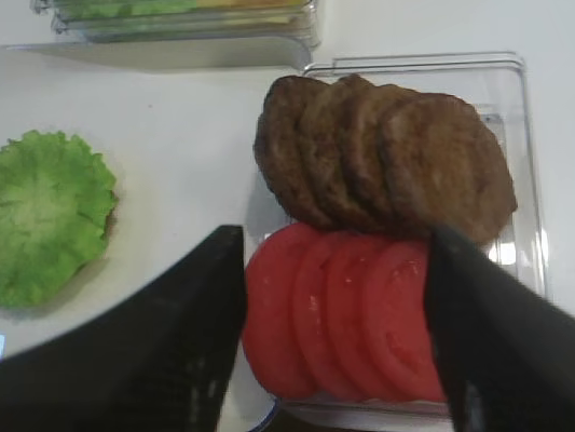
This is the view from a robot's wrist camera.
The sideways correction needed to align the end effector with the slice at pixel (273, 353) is 3 centimetres to the left.
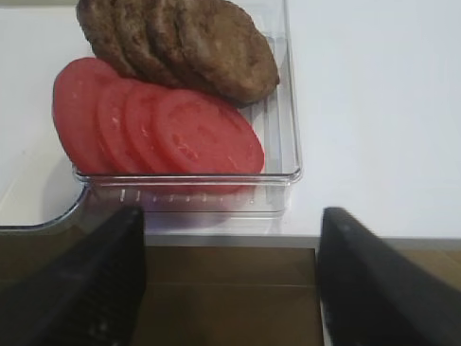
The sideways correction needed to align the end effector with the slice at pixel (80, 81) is 9 centimetres to the left.
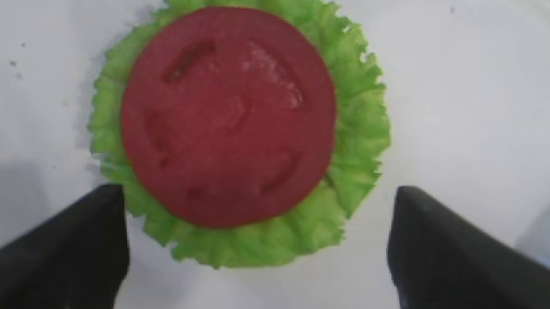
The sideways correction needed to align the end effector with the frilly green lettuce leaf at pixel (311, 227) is 2 centimetres to the right.
